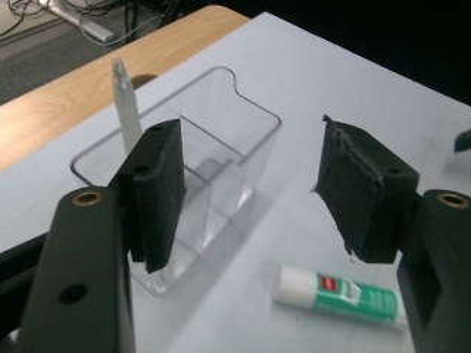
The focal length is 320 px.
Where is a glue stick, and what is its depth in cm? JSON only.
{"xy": [318, 291], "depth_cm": 21.5}
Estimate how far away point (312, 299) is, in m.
0.215
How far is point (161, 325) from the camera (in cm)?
21.3
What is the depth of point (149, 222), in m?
0.084
